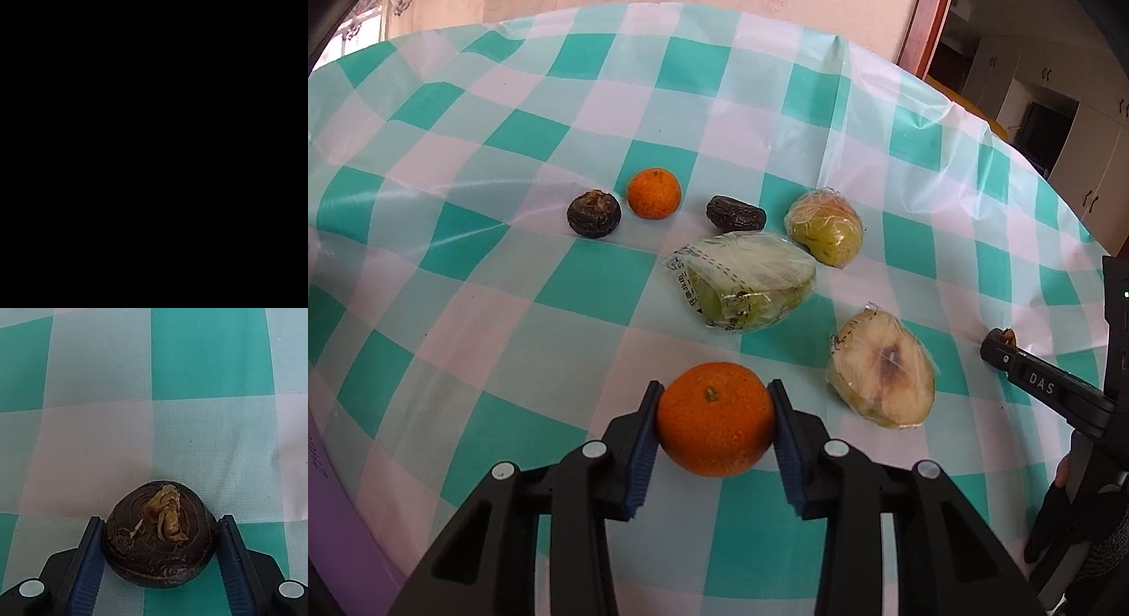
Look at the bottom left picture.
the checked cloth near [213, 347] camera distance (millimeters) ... 153
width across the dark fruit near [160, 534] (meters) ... 0.038
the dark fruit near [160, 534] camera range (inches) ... 4.2
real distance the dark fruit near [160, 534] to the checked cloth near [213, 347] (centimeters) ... 9.2
